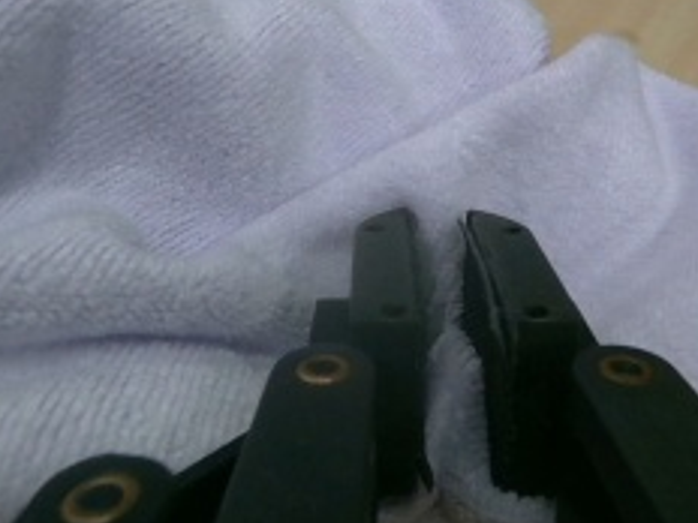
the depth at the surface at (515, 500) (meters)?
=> 0.084 m.
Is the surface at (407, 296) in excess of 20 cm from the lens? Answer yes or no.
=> No.
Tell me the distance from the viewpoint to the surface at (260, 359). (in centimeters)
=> 10.8 cm.
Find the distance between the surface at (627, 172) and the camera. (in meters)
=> 0.138 m.
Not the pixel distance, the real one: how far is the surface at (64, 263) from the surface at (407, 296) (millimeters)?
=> 51 mm.
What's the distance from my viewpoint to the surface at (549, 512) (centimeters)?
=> 8.3 cm.
